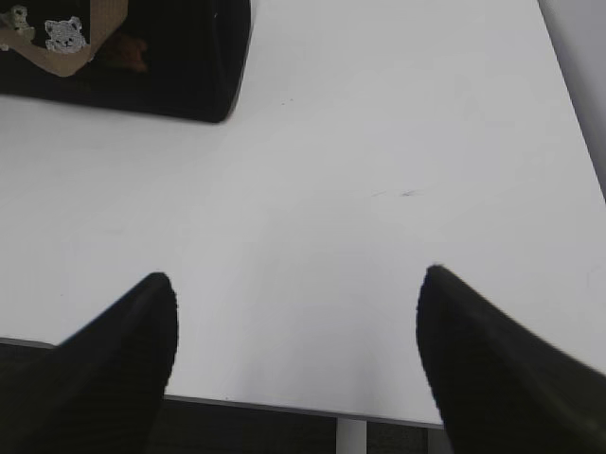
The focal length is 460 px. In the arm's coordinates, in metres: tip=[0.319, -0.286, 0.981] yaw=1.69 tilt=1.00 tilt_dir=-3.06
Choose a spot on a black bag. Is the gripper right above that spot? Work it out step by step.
Black bag: at (180, 57)
Where the gripper would land: (275, 427)
Offset right in the image ≈ -0.079 m
Offset up in the image ≈ 0.248 m
Image right, in the arm's axes = (cos(yaw), sin(yaw)) = (cos(1.69), sin(1.69)) = (-0.119, 0.993)
Image up, in the arm's axes = (-sin(yaw), cos(yaw)) = (-0.993, -0.119)
Move = offset right × image right + offset up × image up = -0.079 × (-0.119, 0.993) + 0.248 × (-0.993, -0.119) = (-0.237, -0.108) m
New position = tip + move = (0.319, -0.286) + (-0.237, -0.108) = (0.082, -0.394) m
Distance to move = √((-0.237)² + (-0.108)²) = 0.260 m
Lined up (within 0.02 m)? 0.260 ≥ 0.02, so no
